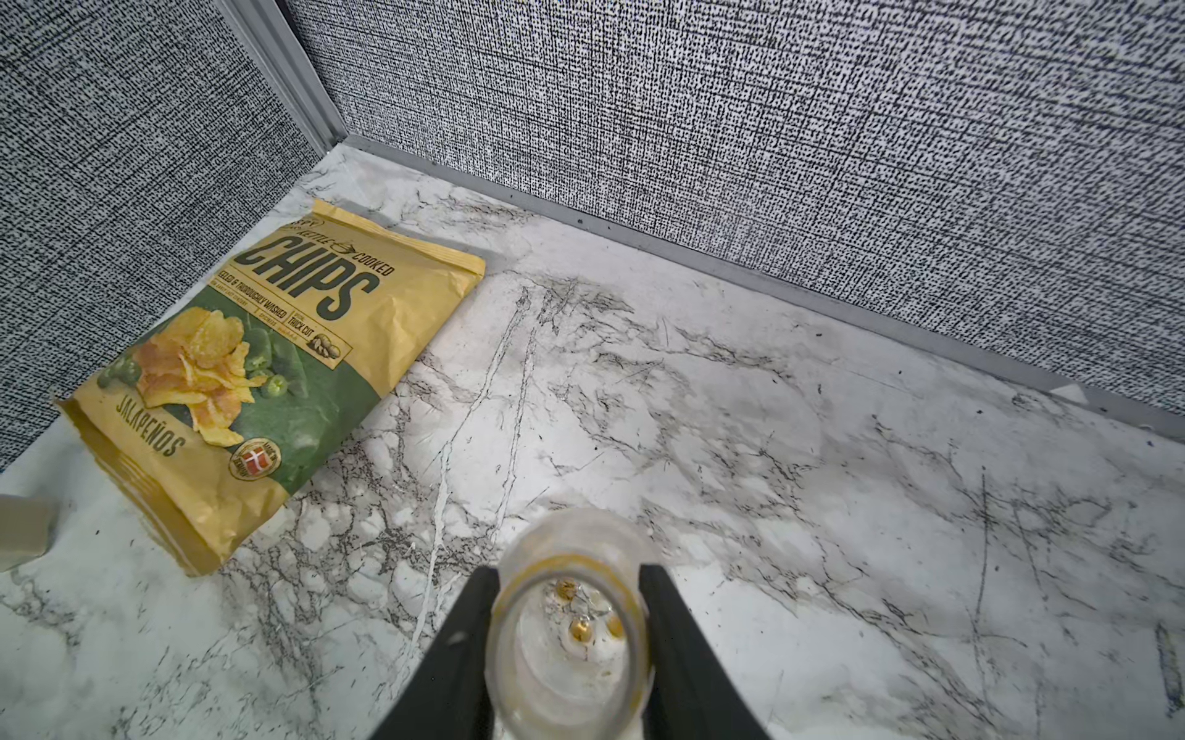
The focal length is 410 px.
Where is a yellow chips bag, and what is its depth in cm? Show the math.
Position in the image: (224, 407)
Edges: (214, 276), (348, 433)
Span in the image = √((348 - 214)² + (433 - 276)²) = 206 px
Real span ≈ 15.6 cm
Distance = focal length · real span / span in the image = 410 · 15.6 / 206 = 31.0 cm
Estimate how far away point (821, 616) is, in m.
0.265
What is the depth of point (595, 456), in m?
0.322
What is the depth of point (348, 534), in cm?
31.3
